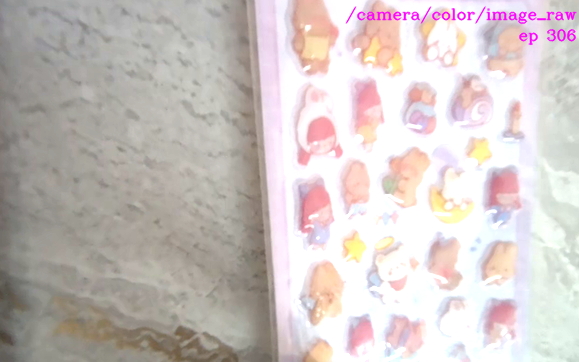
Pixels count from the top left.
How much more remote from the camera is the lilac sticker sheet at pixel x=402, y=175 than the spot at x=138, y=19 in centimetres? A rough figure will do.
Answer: 2 cm
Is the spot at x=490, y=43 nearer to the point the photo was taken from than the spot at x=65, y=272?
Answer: nope
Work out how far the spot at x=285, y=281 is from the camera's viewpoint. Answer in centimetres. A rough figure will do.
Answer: 9 cm
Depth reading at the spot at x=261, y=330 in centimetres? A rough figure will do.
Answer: 9 cm
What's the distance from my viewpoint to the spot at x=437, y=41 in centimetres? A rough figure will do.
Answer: 10 cm
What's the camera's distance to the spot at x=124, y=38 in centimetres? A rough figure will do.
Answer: 8 cm
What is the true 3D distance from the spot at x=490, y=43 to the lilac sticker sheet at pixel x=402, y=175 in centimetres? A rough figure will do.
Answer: 5 cm
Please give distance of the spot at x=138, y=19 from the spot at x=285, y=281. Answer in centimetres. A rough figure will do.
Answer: 7 cm
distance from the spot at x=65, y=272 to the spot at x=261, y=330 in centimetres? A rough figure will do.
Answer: 5 cm
